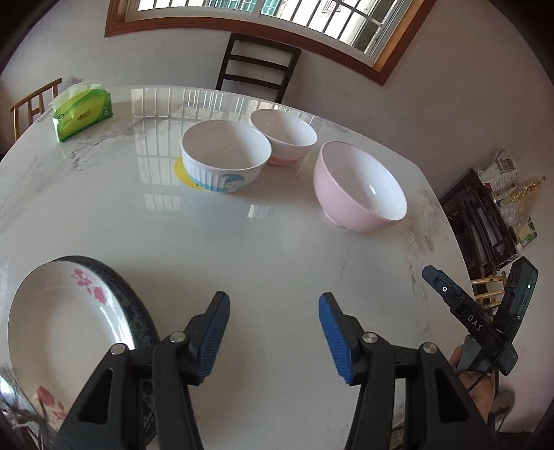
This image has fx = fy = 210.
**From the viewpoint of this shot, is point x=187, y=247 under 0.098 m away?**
no

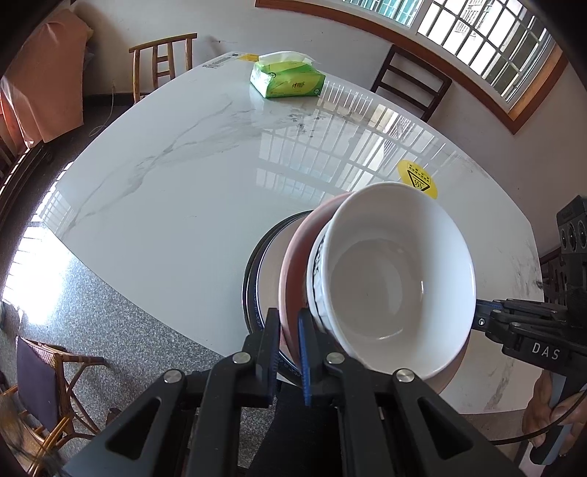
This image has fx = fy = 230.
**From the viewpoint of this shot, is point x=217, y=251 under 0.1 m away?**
no

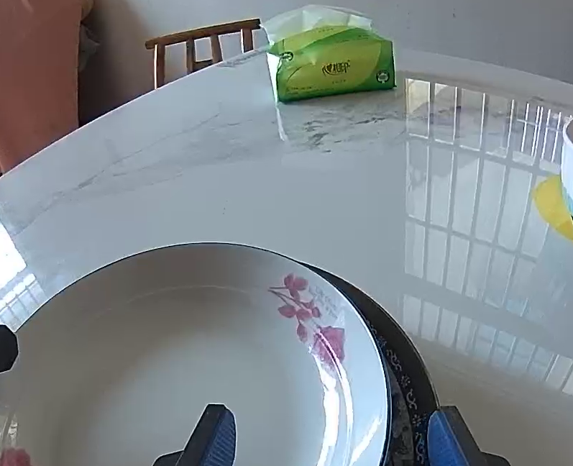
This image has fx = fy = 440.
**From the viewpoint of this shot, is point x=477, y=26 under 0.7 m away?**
no

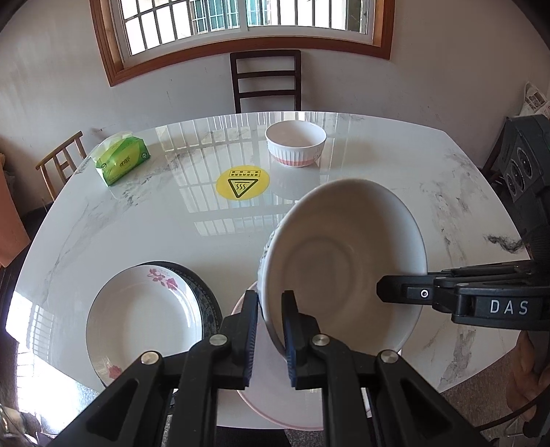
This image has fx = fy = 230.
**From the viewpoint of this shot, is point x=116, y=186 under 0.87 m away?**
yes

